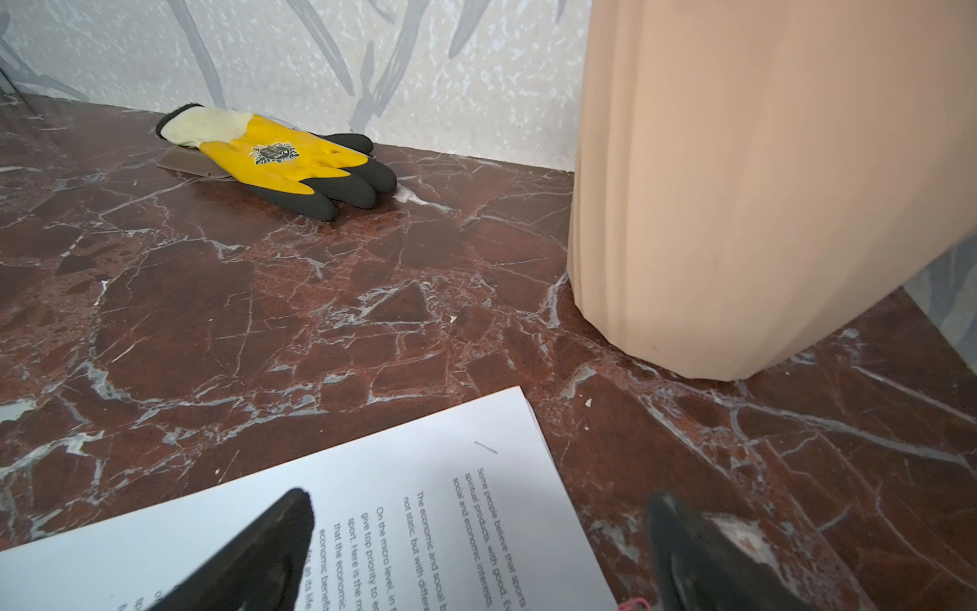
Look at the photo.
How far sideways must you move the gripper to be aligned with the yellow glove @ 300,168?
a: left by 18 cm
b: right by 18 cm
a
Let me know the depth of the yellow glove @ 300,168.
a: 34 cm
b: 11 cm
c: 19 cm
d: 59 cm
a
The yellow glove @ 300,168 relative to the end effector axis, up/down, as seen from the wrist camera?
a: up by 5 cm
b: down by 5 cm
a
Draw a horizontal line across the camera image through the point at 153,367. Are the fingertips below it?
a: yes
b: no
a
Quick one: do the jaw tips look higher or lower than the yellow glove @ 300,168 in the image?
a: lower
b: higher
a
